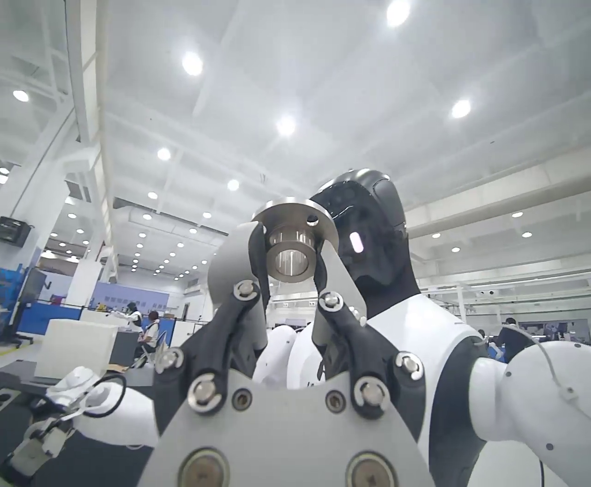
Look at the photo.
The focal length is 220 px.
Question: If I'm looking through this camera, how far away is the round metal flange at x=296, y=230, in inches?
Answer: 5.0 in

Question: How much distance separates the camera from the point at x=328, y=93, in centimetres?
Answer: 279.4 cm

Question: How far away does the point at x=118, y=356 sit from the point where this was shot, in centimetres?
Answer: 282.3 cm

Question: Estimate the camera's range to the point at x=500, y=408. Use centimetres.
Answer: 21.5 cm

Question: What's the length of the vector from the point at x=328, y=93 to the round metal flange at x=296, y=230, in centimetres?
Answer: 336.1 cm

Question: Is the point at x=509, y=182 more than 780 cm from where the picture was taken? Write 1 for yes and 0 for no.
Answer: 0

